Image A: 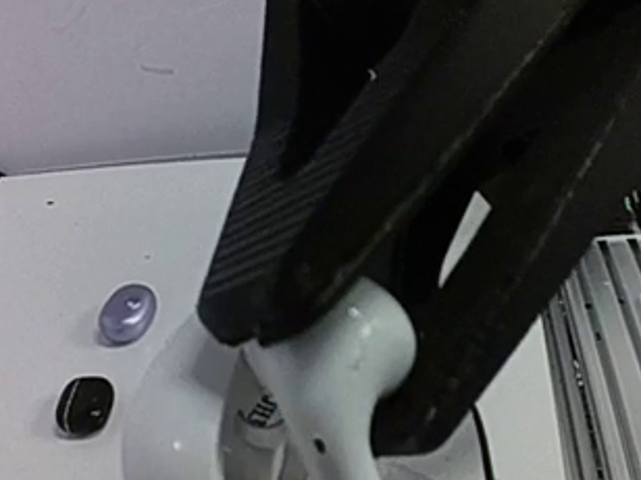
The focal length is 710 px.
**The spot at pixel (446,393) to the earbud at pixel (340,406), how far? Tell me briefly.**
Roughly 11 mm in a straight line.

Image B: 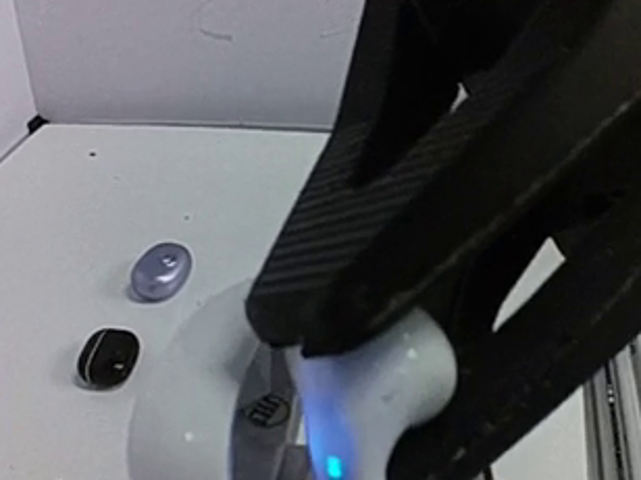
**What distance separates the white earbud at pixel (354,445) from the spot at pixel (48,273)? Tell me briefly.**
Close to 665 mm.

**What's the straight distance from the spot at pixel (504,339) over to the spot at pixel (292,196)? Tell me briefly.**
It's about 689 mm.

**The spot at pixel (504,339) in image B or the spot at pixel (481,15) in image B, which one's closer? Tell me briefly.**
Pretty sure it's the spot at pixel (504,339) in image B.

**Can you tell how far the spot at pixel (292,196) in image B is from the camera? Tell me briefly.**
About 750 mm.

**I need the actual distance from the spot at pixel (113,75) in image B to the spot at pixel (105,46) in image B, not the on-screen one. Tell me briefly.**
roughly 44 mm

